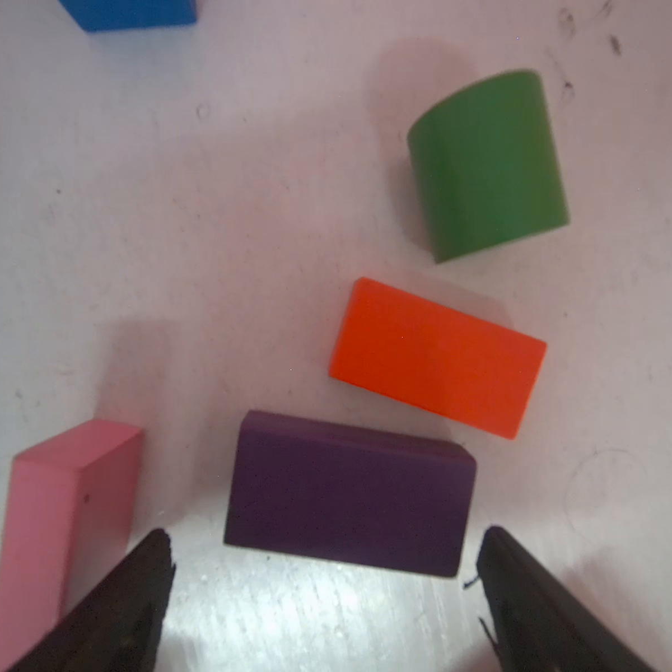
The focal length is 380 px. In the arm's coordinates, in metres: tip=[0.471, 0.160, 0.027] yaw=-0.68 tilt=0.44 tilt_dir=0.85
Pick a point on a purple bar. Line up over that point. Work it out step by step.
Purple bar: pixel (346, 494)
Spot straight below the gripper: (327, 543)
Gap right in the image ≈ 0.006 m
Gap up in the image ≈ 0.012 m
Image right, in the arm's axes = (cos(yaw), sin(yaw)) = (cos(-0.68), sin(-0.68)) = (0.778, -0.629)
Image up, in the arm's axes = (-sin(yaw), cos(yaw)) = (0.629, 0.778)
Move = gap right · image right + gap up · image up = 0.006 · (0.778, -0.629) + 0.012 · (0.629, 0.778) = (0.012, 0.006) m
Goal = tip + move = (0.471, 0.160) + (0.012, 0.006) = (0.483, 0.166) m
Distance to move = √(0.012² + 0.006²) = 0.013 m
Already lined up (within 0.02 m)? 0.013 < 0.02, so yes
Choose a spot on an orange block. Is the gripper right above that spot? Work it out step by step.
Orange block: pixel (435, 354)
Spot straight below the gripper: (327, 543)
Gap right in the image ≈ 0.028 m
Gap up in the image ≈ 0.046 m
Image right, in the arm's axes = (cos(yaw), sin(yaw)) = (cos(-0.68), sin(-0.68)) = (0.778, -0.629)
Image up, in the arm's axes = (-sin(yaw), cos(yaw)) = (0.629, 0.778)
Move = gap right · image right + gap up · image up = 0.028 · (0.778, -0.629) + 0.046 · (0.629, 0.778) = (0.051, 0.018) m
Goal = tip + move = (0.471, 0.160) + (0.051, 0.018) = (0.522, 0.178) m
Distance to move = √(0.051² + 0.018²) = 0.054 m
Lined up (within 0.02 m)? 0.054 ≥ 0.02, so no
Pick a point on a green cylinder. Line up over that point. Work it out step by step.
Green cylinder: pixel (487, 162)
Spot straight below the gripper: (327, 543)
Gap right in the image ≈ 0.033 m
Gap up in the image ≈ 0.085 m
Image right, in the arm's axes = (cos(yaw), sin(yaw)) = (cos(-0.68), sin(-0.68)) = (0.778, -0.629)
Image up, in the arm's axes = (-sin(yaw), cos(yaw)) = (0.629, 0.778)
Move = gap right · image right + gap up · image up = 0.033 · (0.778, -0.629) + 0.085 · (0.629, 0.778) = (0.079, 0.045) m
Goal = tip + move = (0.471, 0.160) + (0.079, 0.045) = (0.550, 0.205) m
Distance to move = √(0.079² + 0.045²) = 0.091 m
Already lined up (within 0.02 m)? 0.091 ≥ 0.02, so no
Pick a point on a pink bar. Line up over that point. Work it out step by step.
Pink bar: pixel (61, 522)
Spot straight below the gripper: (327, 543)
Gap right in the image ≈ -0.056 m
Gap up in the image ≈ 0.014 m
Image right, in the arm's axes = (cos(yaw), sin(yaw)) = (cos(-0.68), sin(-0.68)) = (0.778, -0.629)
Image up, in the arm's axes = (-sin(yaw), cos(yaw)) = (0.629, 0.778)
Move = gap right · image right + gap up · image up = -0.056 · (0.778, -0.629) + 0.014 · (0.629, 0.778) = (-0.035, 0.046) m
Goal = tip + move = (0.471, 0.160) + (-0.035, 0.046) = (0.436, 0.206) m
Distance to move = √((-0.035)² + 0.046²) = 0.058 m
Already lined up (within 0.02 m)? 0.058 ≥ 0.02, so no
